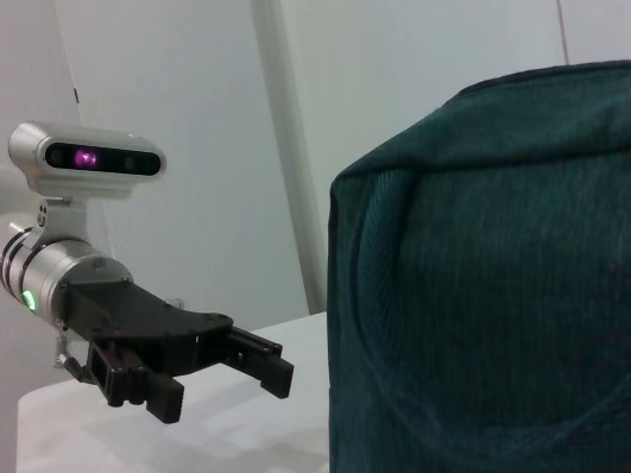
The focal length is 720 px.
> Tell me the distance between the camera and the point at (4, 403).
1.4 meters
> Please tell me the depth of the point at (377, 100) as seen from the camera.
1.0 meters
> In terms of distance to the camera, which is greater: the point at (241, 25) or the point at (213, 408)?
the point at (241, 25)
